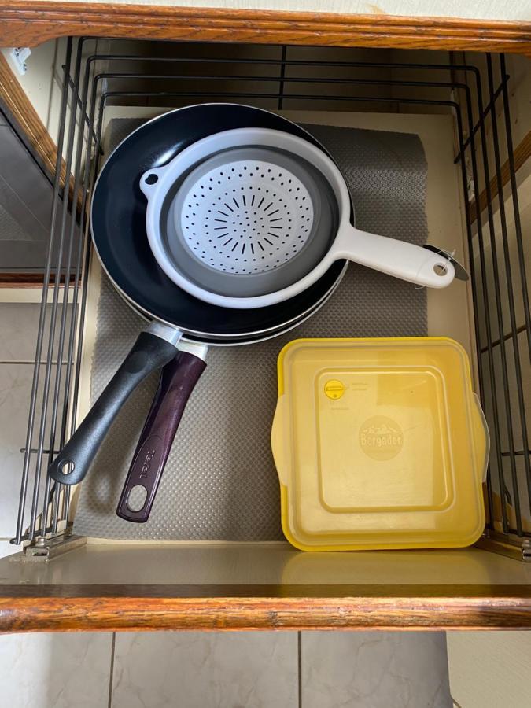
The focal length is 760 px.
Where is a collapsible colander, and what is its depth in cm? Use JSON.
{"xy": [265, 220], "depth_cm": 81.4}
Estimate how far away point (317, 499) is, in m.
0.783
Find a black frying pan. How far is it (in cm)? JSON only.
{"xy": [158, 289], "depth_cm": 78.9}
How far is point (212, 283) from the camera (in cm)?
79.3
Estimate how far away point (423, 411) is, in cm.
80.1
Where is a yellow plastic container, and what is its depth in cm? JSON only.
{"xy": [378, 445], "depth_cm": 79.3}
